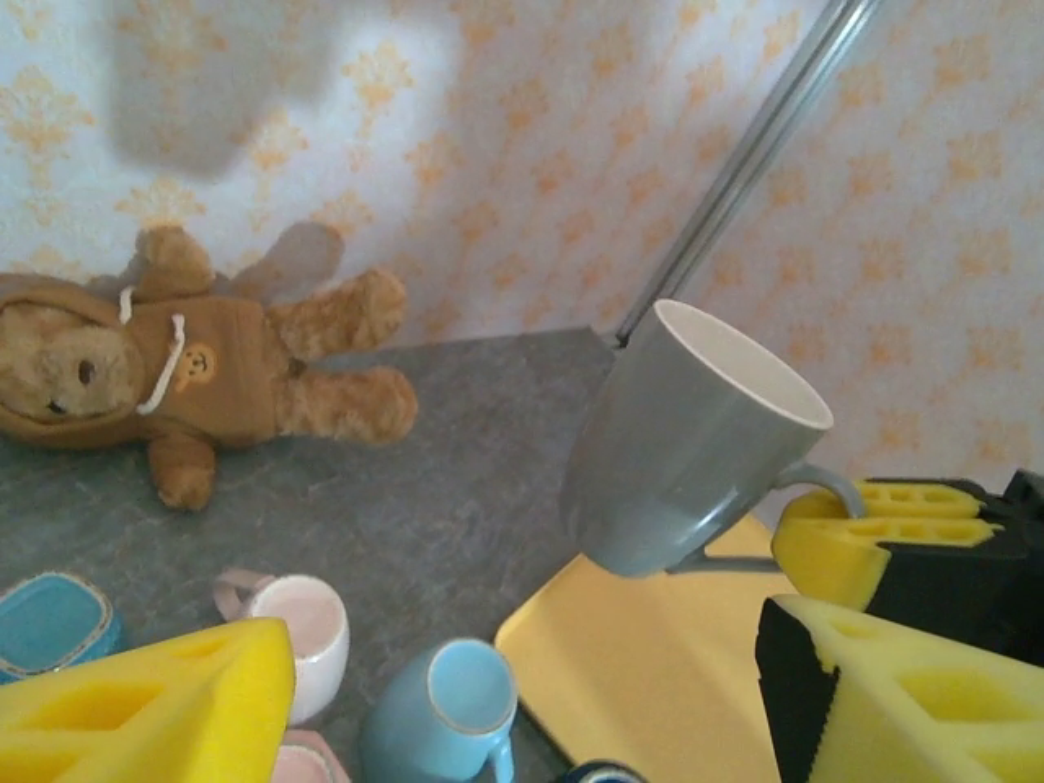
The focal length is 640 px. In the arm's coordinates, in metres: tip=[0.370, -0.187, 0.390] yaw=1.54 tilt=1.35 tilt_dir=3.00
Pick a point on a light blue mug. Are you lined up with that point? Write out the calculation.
Light blue mug: pixel (441, 721)
Going straight down, the gripper lands: below the picture
Offset right in the picture ≈ 0.072 m
Offset up in the picture ≈ 0.103 m
Picture right, in the arm's axes = (cos(yaw), sin(yaw)) = (cos(1.54), sin(1.54)) = (0.031, 1.000)
Picture up, in the arm's axes = (-sin(yaw), cos(yaw)) = (-1.000, 0.031)
Move = offset right * picture right + offset up * picture up = 0.072 * (0.031, 1.000) + 0.103 * (-1.000, 0.031) = (-0.101, 0.075) m
New position = tip + move = (0.370, -0.187) + (-0.101, 0.075) = (0.269, -0.112) m
Distance to move = sqrt((-0.101)^2 + 0.075^2) = 0.126 m
Lined up (within 0.02 m)? 0.126 >= 0.02, so no
